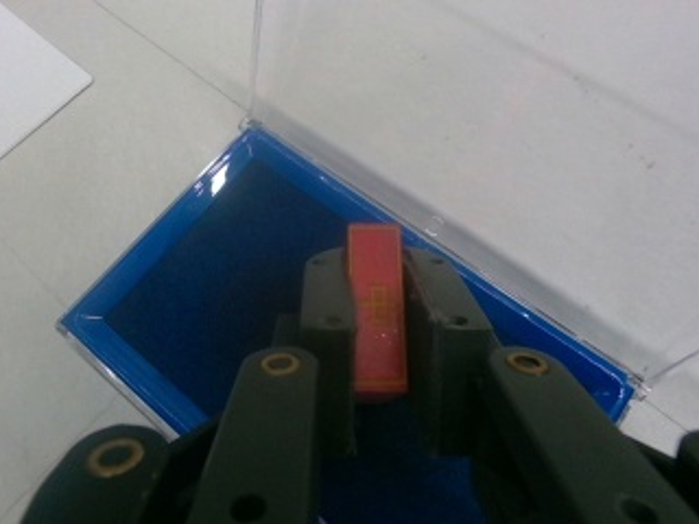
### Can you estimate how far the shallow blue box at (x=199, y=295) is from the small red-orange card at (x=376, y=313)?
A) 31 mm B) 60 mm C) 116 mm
B)

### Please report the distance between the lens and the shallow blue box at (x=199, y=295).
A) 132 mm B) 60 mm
A)

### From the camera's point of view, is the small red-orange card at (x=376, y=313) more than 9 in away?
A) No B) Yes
A)

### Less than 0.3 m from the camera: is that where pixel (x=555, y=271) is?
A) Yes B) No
A)

